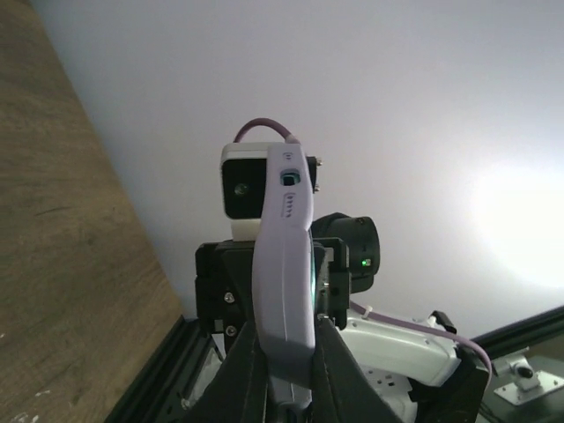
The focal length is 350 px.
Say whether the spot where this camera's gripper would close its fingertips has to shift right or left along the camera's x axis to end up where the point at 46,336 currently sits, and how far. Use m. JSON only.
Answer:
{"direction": "left", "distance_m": 0.257}

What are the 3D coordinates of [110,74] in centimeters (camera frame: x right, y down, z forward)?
(-34.7, -27.8, 67.8)

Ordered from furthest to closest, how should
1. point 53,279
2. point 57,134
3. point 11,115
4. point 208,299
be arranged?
point 57,134, point 11,115, point 53,279, point 208,299

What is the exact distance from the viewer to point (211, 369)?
689mm

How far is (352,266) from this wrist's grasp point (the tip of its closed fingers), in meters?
0.22

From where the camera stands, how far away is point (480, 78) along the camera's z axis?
67.3cm

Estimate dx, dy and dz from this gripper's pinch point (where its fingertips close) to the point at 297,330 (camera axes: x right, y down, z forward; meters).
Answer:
(0.002, -0.009, -0.019)

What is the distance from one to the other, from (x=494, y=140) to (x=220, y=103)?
55.5cm

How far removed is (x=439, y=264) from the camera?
0.73 metres

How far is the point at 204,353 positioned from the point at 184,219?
27.3cm

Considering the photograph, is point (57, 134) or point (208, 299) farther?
point (57, 134)

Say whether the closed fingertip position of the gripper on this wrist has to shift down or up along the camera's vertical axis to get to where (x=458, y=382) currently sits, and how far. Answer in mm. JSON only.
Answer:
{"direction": "down", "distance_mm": 151}

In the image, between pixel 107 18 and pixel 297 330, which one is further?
pixel 107 18

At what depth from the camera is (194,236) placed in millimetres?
717

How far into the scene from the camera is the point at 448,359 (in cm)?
37.7

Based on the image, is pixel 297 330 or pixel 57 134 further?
pixel 57 134

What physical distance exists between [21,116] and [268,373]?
1.809ft

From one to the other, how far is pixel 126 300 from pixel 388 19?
0.69m

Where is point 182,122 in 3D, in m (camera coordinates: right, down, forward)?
(-0.206, -0.185, 0.689)

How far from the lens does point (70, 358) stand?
38.4 cm

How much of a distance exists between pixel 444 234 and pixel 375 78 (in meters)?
0.35

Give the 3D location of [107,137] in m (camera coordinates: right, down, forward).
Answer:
(-0.359, -0.156, 0.692)

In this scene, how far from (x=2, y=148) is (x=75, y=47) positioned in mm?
369

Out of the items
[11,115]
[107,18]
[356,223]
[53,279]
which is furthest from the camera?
[107,18]

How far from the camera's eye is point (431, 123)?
0.69 m

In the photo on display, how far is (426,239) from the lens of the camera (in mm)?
721

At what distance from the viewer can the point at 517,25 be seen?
26.00 inches
